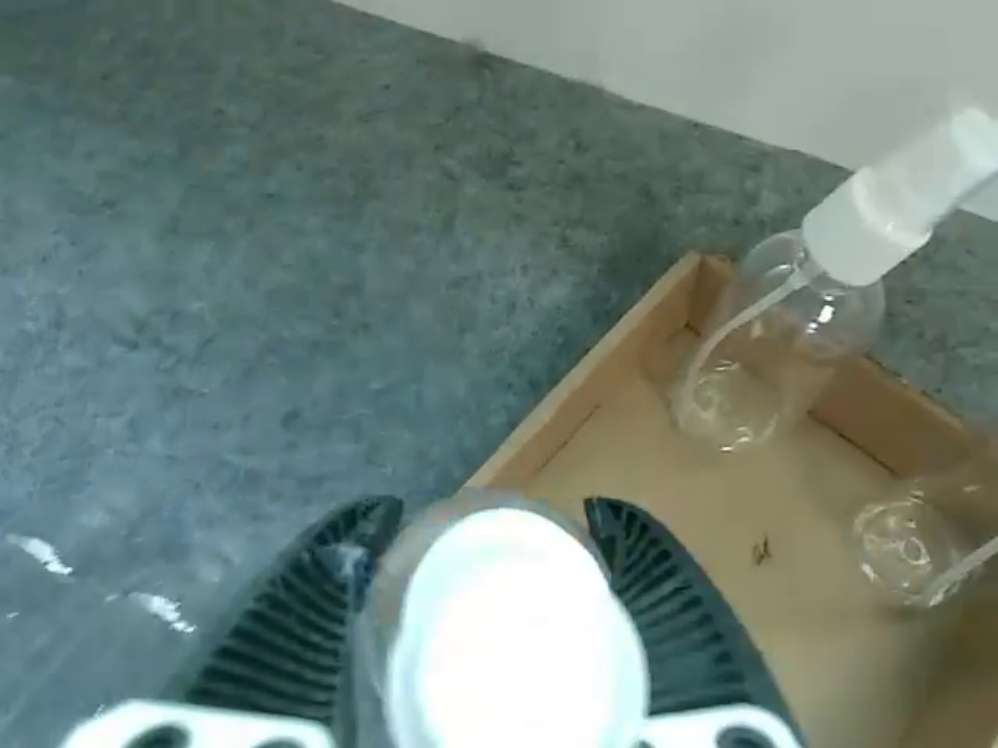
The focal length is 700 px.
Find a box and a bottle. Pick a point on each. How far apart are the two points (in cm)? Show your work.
Box: at (870, 673), depth ≈ 22.2 cm
Bottle: at (799, 310), depth ≈ 18.2 cm
Offset across the image ≈ 11.8 cm
Depth offset = 22.2 - 18.2 = 4.0 cm
Distance = √(offset across the image² + depth offset²) = √(11.8² + 4.0²) = 12.5 cm
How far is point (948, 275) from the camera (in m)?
0.292
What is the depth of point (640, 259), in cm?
29.6
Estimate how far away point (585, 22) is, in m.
0.317
